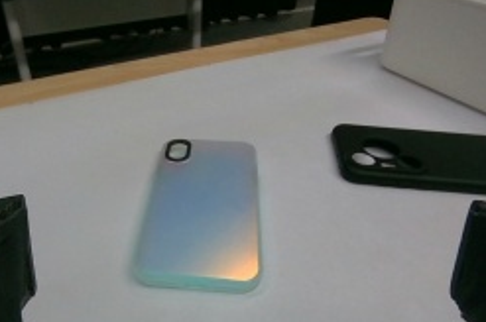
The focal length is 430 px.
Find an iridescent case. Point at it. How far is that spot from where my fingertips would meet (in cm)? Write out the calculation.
Where the fingertips would meet: at (239, 227), depth ≈ 11.4 cm
Iridescent case: at (203, 214), depth ≈ 27.8 cm
Ahead = object depth - fingertip depth = 27.8 - 11.4 = 16.4 cm
Right of the fingertips ≈ -0.9 cm
Down from the fingertips ≈ 0.3 cm
Total distance = sqrt(ahead^2 + right^2 + down^2) = sqrt(16.4^2 + (-0.9)^2 + 0.3^2) = 16.4 cm
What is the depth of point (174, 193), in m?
0.292
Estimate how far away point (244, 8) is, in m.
2.457
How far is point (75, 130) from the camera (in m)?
0.370
